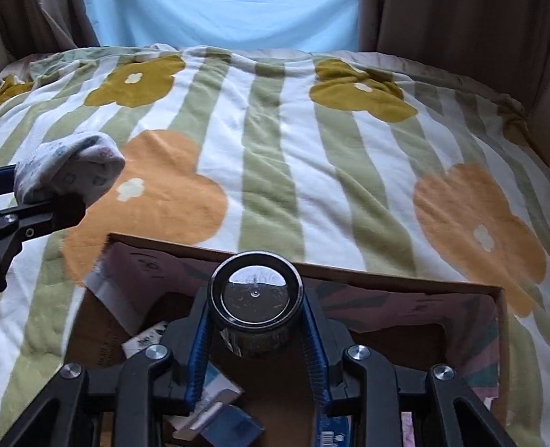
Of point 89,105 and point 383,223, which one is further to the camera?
point 89,105

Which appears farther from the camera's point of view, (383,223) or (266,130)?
(266,130)

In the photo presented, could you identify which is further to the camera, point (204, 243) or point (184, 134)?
point (184, 134)

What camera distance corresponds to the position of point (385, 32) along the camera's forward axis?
0.73 m

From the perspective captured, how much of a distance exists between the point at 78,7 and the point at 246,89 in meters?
0.88

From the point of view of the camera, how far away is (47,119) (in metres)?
0.46

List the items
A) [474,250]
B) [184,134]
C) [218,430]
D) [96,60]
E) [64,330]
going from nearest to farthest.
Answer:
[218,430] → [64,330] → [474,250] → [184,134] → [96,60]

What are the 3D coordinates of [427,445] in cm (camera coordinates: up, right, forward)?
(-5.8, 4.1, 5.2)

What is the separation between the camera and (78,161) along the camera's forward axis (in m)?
0.12

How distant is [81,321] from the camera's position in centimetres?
17.0

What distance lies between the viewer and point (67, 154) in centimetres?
11.6

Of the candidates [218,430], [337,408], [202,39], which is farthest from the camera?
[202,39]

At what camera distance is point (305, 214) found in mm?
363

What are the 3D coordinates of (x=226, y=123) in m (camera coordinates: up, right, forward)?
(0.184, -0.086, 0.506)

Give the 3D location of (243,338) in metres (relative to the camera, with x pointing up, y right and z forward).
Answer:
(-0.040, -0.011, 0.096)

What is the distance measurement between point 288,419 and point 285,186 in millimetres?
280

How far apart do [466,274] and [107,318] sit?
1.331ft

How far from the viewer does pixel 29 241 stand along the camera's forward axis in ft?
1.02

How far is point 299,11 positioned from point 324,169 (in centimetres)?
79.6

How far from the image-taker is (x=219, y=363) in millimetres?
237

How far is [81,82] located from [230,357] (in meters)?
0.82

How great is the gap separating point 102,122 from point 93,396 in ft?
1.85

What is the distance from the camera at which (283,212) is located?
362 mm
